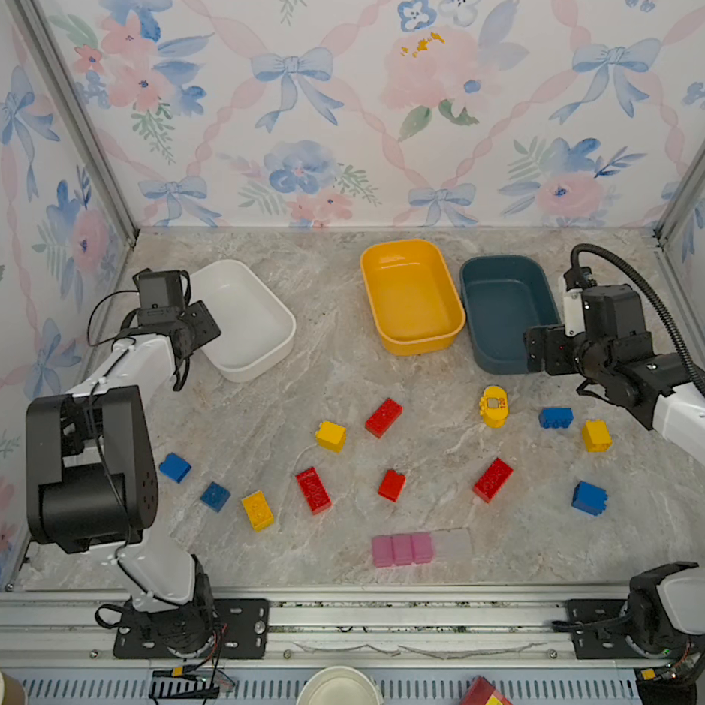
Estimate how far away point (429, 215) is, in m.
1.25
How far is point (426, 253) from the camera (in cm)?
111.8
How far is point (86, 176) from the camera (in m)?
1.10
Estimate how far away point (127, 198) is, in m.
1.20
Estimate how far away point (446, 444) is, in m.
0.93
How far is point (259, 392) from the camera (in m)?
0.99
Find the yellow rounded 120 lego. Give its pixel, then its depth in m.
(495, 399), 0.946 m
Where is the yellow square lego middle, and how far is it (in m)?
(329, 435), 0.909 m
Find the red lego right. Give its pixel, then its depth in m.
(498, 470), 0.880 m
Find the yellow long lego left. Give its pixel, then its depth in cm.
(256, 502), 84.8 cm
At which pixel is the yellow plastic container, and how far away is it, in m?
(415, 304), 1.092 m
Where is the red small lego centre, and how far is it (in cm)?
(393, 482), 88.1 cm
